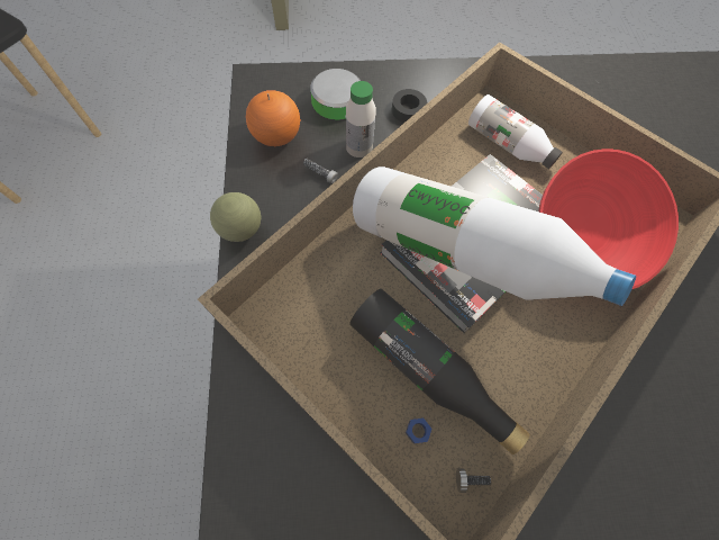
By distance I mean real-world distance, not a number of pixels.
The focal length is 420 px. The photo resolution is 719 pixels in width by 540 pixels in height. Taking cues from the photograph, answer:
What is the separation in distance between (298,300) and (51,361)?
3.877 ft

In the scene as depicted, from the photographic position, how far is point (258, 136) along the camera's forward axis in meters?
0.620

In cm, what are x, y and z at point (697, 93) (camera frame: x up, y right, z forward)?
(31.0, 59.5, 73.6)

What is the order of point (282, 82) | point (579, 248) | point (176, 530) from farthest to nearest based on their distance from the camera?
point (176, 530), point (282, 82), point (579, 248)

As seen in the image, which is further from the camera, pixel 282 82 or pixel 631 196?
pixel 282 82

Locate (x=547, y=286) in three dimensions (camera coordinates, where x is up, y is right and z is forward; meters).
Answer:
(-0.015, 0.179, 0.396)

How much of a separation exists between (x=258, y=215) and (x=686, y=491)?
0.610m

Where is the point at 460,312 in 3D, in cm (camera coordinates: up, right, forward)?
(-5.3, 12.7, 52.6)

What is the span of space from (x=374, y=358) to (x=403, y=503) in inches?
6.73

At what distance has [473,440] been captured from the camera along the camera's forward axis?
489 millimetres

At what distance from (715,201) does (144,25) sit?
227.5 centimetres

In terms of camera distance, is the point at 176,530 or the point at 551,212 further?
the point at 176,530

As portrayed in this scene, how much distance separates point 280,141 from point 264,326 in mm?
280

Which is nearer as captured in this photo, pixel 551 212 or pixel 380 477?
pixel 380 477

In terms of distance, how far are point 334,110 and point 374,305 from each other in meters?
0.347

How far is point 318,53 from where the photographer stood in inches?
74.76

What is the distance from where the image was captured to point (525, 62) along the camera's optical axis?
64.9cm

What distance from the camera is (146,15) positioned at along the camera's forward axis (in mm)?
1972

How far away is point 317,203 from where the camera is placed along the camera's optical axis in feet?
1.746

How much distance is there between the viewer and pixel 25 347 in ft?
4.327

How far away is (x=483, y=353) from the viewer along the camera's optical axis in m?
0.531

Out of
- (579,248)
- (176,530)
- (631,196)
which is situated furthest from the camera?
(176,530)

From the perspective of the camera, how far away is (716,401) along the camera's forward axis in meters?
0.518
